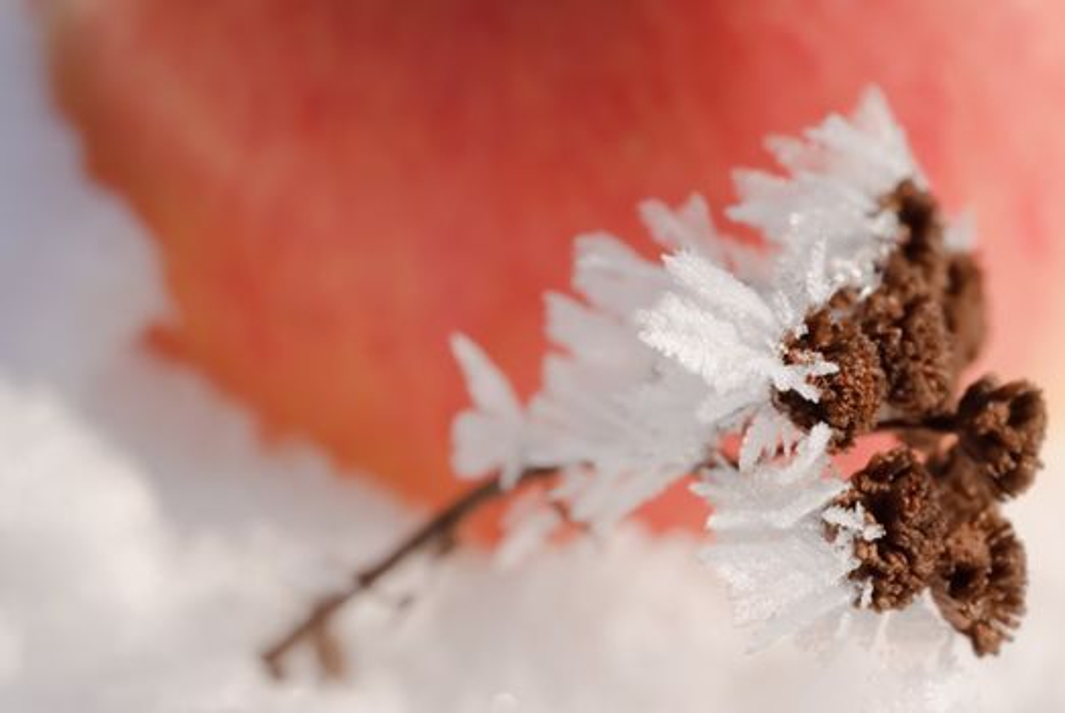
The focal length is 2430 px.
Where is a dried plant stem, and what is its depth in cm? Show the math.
Pixel: (440, 536)
Edges: (263, 652), (947, 414)
Size in pixels = √((947 − 263)² + (652 − 414)²) = 724 px
Real size ≈ 2.3 cm
Distance from the camera = focal length × real size ÷ size in pixels = 2430 × 2.3 ÷ 724 = 7.7 cm
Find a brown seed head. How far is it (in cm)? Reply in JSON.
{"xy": [901, 526], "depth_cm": 6.5}
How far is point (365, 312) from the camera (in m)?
0.08
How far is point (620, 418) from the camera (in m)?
0.07
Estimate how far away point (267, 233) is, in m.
0.08
